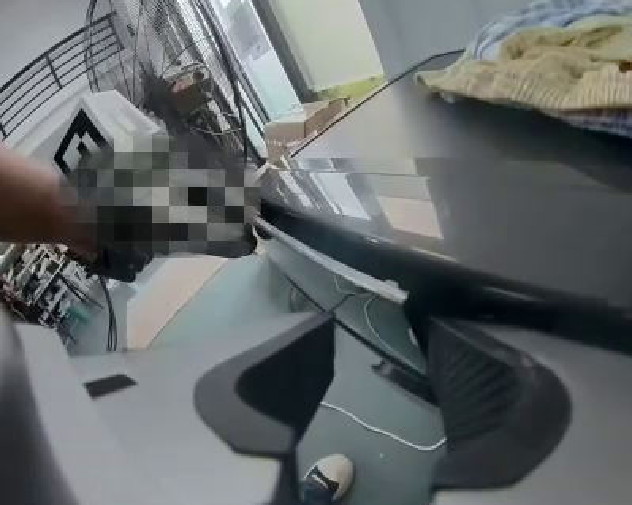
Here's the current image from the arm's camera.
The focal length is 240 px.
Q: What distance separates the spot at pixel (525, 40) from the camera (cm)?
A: 7.1 cm
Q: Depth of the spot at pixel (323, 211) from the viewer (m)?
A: 0.130 m
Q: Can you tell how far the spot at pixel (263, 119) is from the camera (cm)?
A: 211.3 cm
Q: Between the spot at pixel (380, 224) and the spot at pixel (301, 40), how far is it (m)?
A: 1.705 m
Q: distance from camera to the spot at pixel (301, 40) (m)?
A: 1.178 m
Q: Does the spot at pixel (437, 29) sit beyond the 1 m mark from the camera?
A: No
